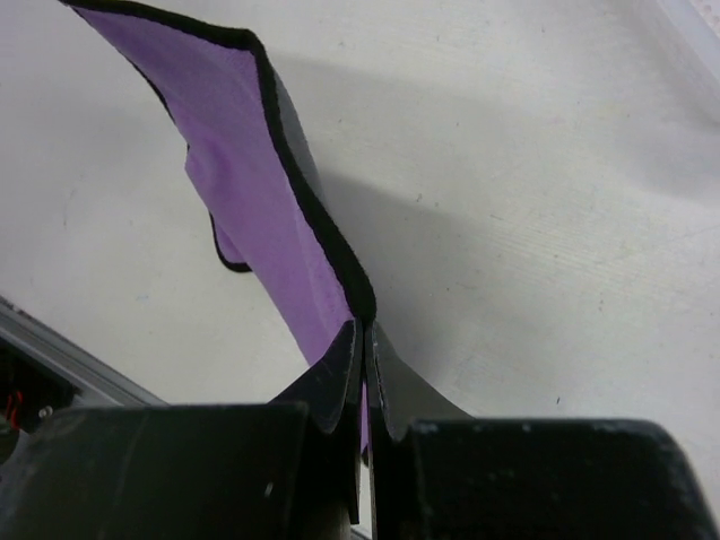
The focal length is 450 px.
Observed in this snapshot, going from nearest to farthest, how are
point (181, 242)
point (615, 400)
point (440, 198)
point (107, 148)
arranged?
1. point (615, 400)
2. point (440, 198)
3. point (181, 242)
4. point (107, 148)

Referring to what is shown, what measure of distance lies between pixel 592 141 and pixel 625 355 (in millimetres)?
154

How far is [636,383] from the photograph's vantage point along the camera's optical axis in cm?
29.8

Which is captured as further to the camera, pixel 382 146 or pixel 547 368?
pixel 382 146

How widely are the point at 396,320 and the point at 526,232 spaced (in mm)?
121

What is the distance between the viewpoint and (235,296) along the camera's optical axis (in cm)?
41.3

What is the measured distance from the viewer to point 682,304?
292 millimetres

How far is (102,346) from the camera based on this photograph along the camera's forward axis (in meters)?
0.466

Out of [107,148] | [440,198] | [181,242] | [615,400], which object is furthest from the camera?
[107,148]

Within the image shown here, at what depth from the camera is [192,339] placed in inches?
16.79

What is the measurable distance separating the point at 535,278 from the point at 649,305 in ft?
0.252

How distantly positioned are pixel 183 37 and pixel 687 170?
32.3 cm

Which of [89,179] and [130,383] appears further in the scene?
[89,179]

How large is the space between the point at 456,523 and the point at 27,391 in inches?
23.38

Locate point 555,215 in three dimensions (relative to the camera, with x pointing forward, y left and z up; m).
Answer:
(0.324, -0.144, 0.040)

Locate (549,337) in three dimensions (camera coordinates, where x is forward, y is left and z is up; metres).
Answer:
(0.319, -0.138, -0.049)

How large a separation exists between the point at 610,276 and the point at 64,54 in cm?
60.9

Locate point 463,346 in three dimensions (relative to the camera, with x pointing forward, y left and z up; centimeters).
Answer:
(34.0, -8.0, -5.9)

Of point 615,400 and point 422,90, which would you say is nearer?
point 615,400

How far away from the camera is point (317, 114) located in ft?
1.304

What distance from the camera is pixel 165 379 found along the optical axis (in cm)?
43.5

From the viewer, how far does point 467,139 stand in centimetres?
35.0

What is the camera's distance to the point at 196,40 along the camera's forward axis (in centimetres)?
21.5
